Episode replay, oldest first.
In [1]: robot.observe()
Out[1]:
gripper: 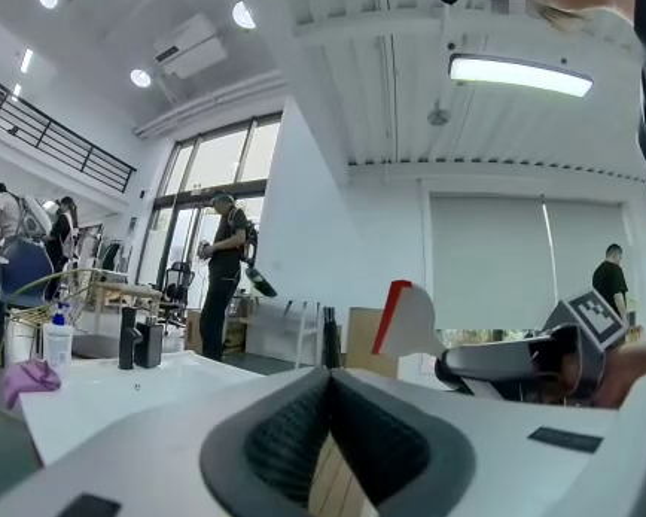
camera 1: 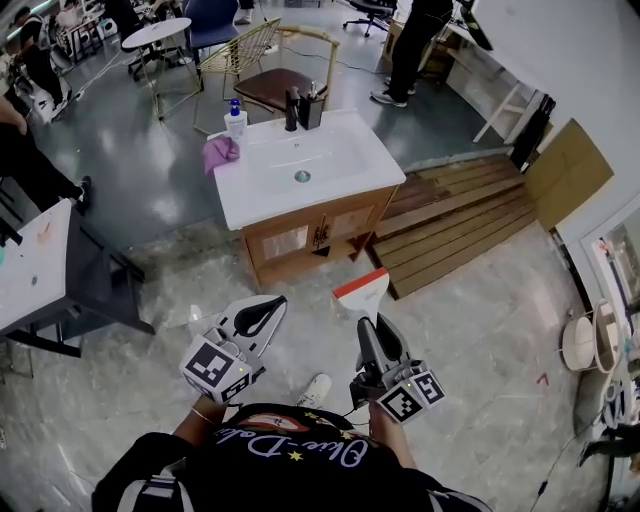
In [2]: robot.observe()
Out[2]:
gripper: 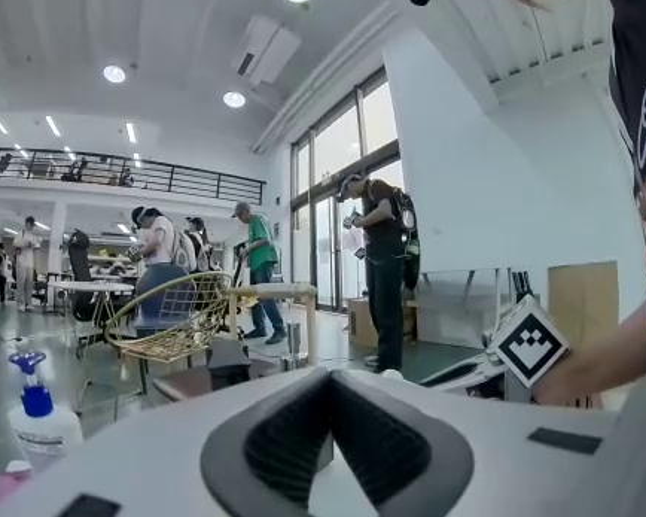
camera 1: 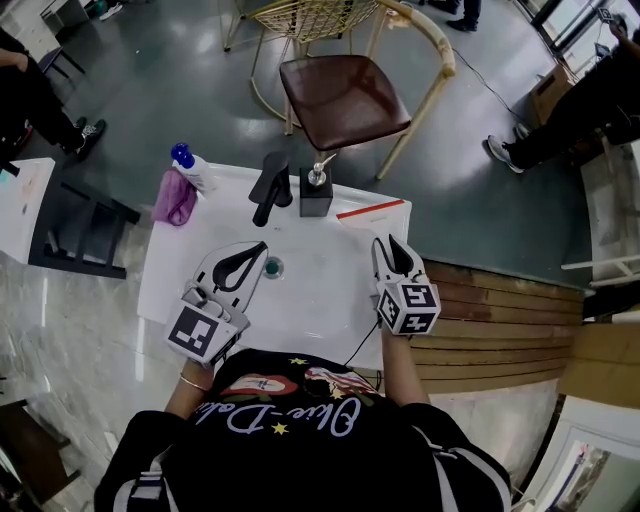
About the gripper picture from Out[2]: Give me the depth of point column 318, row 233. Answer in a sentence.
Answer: The camera is separated from point column 318, row 233 by 4.67 m.
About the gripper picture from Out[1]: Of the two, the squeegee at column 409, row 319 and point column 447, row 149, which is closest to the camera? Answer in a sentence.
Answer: From the camera's viewpoint, the closer of the squeegee at column 409, row 319 and point column 447, row 149 is the squeegee at column 409, row 319.
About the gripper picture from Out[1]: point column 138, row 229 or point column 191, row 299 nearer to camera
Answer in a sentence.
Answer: Depth-wise, of point column 138, row 229 and point column 191, row 299, the nearer is point column 191, row 299.
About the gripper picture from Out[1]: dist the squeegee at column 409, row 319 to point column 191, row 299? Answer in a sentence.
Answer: In the real scene, the squeegee at column 409, row 319 and point column 191, row 299 are separated by 4.31 m, point to point.
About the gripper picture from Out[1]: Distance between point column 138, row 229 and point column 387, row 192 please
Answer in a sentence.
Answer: The segment joining point column 138, row 229 and point column 387, row 192 has a length of 5.22 m.
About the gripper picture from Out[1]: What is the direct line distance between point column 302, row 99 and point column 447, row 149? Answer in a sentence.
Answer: Measured in 3D, the distance from point column 302, row 99 to point column 447, row 149 is 1.81 m.
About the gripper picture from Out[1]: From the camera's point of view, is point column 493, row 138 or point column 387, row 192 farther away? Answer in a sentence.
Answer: From the camera's viewpoint, the farther of point column 387, row 192 and point column 493, row 138 is point column 387, row 192.
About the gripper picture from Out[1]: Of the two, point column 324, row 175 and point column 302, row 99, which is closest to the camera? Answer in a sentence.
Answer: From the camera's viewpoint, the closer of point column 324, row 175 and point column 302, row 99 is point column 302, row 99.
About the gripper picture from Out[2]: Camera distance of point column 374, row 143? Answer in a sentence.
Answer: Seen from the camera, point column 374, row 143 lies at a depth of 3.48 m.
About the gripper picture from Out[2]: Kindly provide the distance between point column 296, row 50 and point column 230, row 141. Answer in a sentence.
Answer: The distance separating point column 296, row 50 and point column 230, row 141 is roughly 2.96 m.
